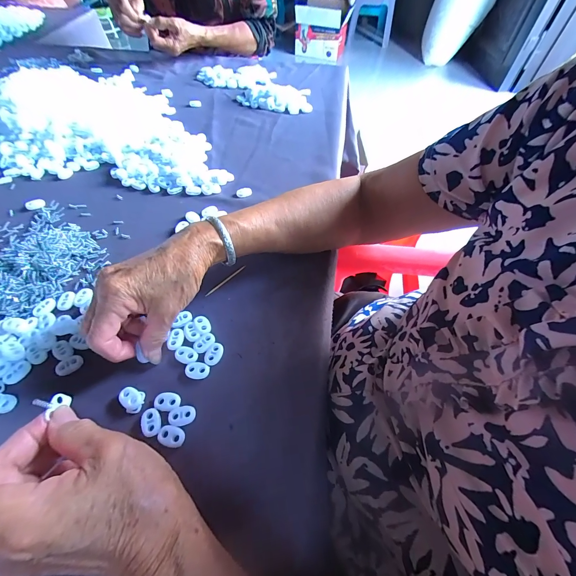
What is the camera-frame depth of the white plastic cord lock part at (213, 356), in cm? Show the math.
Opposite edges: (220, 344), (207, 364)
Physical size across the line of sight ≈ 2.4 cm
Size in pixels = √((220 − 207)² + (364 − 344)²) = 24 px
Focal length ≈ 280 px
Depth = focal length × physical size ÷ size in pixels = 280 × 2.4 ÷ 24 = 28.0 cm
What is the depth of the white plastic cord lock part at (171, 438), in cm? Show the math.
Opposite edges: (157, 436), (185, 436)
Physical size across the line of sight ≈ 2.3 cm
Size in pixels = 185 − 157 = 28 px
Depth = focal length × physical size ÷ size in pixels = 280 × 2.3 ÷ 28 = 23.0 cm
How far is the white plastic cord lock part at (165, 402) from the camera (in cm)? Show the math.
Opposite edges: (153, 402), (180, 402)
Physical size across the line of sight ≈ 2.4 cm
Size in pixels = 180 − 153 = 27 px
Depth = focal length × physical size ÷ size in pixels = 280 × 2.4 ÷ 27 = 24.9 cm
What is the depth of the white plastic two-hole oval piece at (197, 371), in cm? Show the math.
Opposite edges: (184, 370), (210, 370)
Physical size across the line of sight ≈ 2.4 cm
Size in pixels = 210 − 184 = 26 px
Depth = focal length × physical size ÷ size in pixels = 280 × 2.4 ÷ 26 = 25.8 cm
